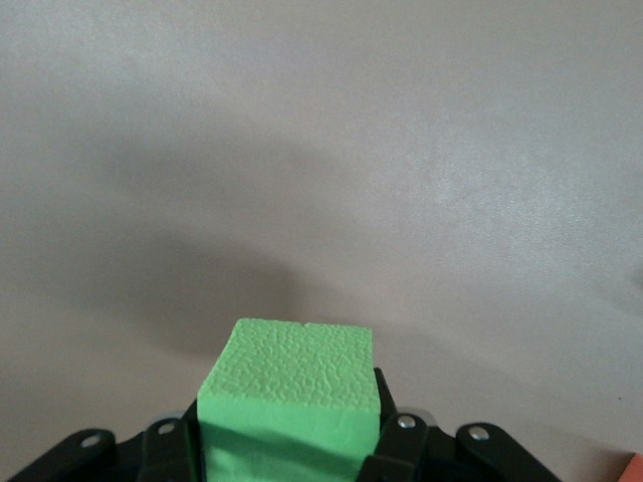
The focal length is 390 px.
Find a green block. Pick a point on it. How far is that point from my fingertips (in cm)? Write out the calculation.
Where the fingertips would meet: pixel (298, 384), depth: about 16.4 cm
Green block: pixel (288, 399), depth: about 12.4 cm
Ahead = object depth - fingertip depth = 12.4 - 16.4 = -4.0 cm
Right of the fingertips: about 0.0 cm
Down from the fingertips: about -1.0 cm
Distance = sqrt(ahead^2 + right^2 + down^2) = sqrt((-4.0)^2 + 0.0^2 + (-1.0)^2) = 4.1 cm
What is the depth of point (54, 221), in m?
0.235
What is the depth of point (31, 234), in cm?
23.7
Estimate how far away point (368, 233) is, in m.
0.230
